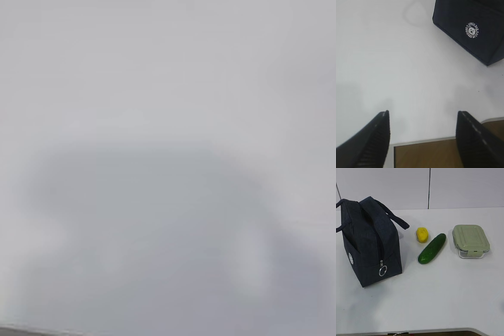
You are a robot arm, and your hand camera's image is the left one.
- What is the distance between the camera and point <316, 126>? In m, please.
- ~0.396 metres
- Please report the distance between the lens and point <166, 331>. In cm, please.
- ~33.3 centimetres
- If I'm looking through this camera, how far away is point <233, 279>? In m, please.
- ~0.348 metres
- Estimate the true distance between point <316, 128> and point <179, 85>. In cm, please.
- ~6.8 centimetres
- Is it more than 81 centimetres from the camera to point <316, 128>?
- no
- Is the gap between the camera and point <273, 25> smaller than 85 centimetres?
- yes
